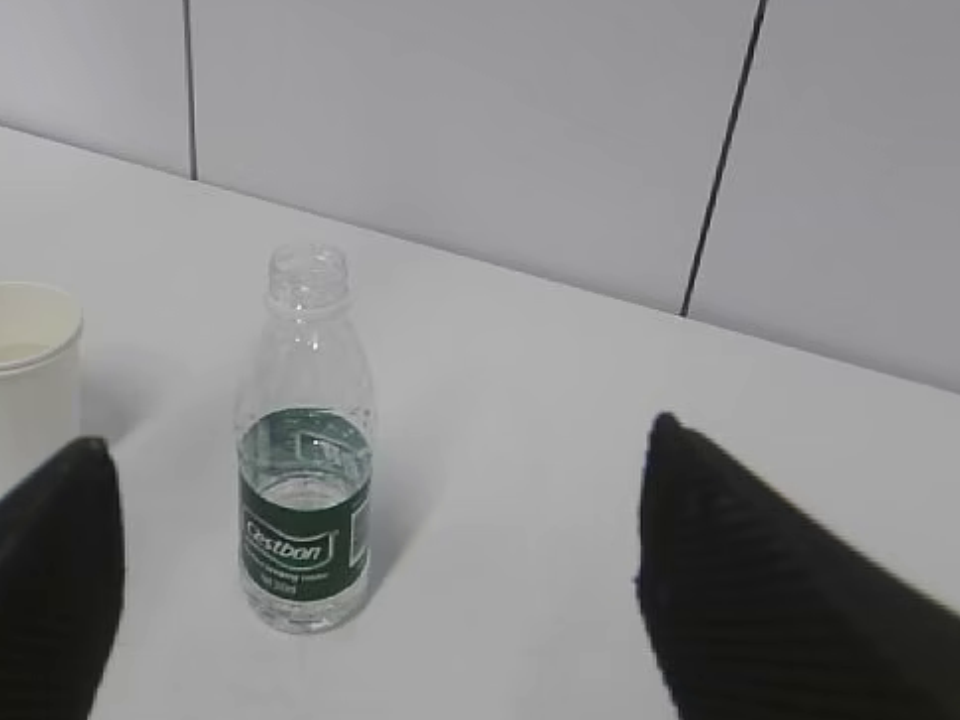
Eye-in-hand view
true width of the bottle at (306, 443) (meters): 0.056
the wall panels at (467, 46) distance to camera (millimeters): 670
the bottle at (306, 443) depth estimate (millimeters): 386
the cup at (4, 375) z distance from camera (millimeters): 457
